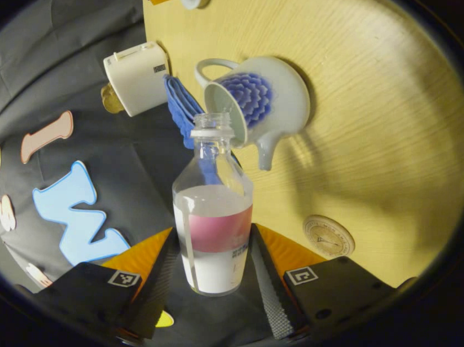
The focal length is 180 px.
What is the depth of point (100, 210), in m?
0.440
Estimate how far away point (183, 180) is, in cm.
11.0
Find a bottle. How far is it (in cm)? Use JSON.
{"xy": [212, 188], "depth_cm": 10.2}
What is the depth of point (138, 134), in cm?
53.5
